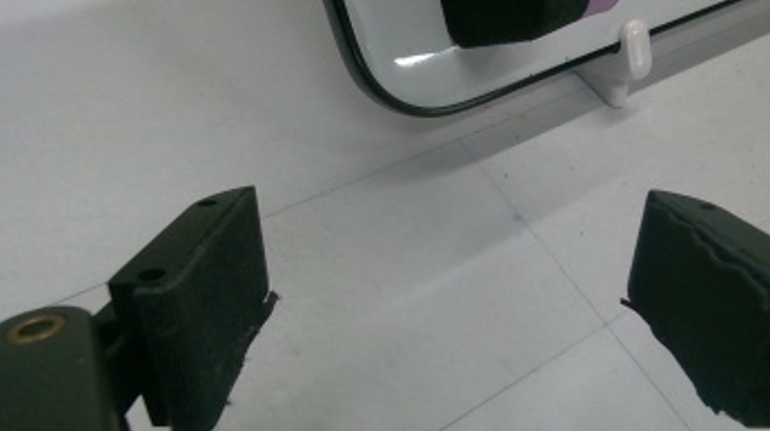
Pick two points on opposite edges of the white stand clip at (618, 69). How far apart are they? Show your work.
Real span ≈ 3.0 cm
Endpoints: (594, 92), (649, 42)
Apparent span = √((649 − 594)² + (92 − 42)²) = 74 px
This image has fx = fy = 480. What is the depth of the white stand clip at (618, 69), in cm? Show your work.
Depth = focal length × real span / apparent span = 480 × 3.0 / 74 = 19.5 cm
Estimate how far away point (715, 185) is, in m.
0.20
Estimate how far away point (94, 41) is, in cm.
20.6
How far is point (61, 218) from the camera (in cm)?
16.4
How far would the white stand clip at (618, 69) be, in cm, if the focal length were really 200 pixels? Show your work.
Depth = focal length × real span / apparent span = 200 × 3.0 / 74 = 8.1 cm
